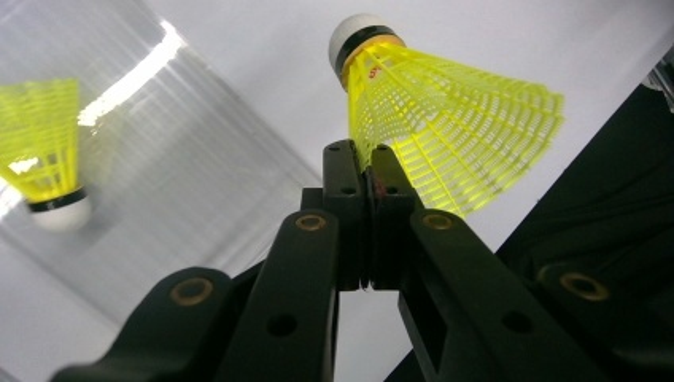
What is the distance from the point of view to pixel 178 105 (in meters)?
0.222

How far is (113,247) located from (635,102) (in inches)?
19.47

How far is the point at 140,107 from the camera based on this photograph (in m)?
0.217

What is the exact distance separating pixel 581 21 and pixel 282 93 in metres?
0.263

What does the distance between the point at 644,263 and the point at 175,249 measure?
430 millimetres

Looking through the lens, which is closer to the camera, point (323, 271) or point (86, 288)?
point (323, 271)

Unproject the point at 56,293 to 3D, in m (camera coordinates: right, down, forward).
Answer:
(-0.173, 0.063, 0.211)

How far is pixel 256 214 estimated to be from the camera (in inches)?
9.30

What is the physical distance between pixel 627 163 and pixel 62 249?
1.665ft

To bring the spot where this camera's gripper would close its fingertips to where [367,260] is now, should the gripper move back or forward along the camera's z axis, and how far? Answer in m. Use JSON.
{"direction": "back", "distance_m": 0.017}

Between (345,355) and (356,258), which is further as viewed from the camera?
(345,355)

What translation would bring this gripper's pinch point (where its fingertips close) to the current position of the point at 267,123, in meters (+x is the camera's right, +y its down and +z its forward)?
(-0.052, -0.042, 0.128)

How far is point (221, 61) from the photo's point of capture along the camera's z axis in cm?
22.7

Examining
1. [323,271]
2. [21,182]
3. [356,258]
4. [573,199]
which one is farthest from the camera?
[573,199]

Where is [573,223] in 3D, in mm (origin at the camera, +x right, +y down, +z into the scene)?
(255, 35, 370)

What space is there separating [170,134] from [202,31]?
0.231ft

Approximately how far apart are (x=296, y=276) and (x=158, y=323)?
0.89 inches

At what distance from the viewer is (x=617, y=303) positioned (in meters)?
0.058

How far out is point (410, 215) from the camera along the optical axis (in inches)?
3.26

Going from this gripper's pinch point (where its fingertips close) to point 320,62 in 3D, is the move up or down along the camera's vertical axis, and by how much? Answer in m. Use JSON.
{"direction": "up", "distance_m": 0.086}

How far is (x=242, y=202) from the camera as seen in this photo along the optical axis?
0.234 m

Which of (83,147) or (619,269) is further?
(619,269)

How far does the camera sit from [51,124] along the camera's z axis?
0.559 ft

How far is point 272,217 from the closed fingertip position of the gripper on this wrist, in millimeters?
142

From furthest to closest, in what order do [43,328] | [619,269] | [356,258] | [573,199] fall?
[573,199]
[619,269]
[43,328]
[356,258]

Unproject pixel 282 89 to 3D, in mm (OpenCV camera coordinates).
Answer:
(-38, -70, 237)

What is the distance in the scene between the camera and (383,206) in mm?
84
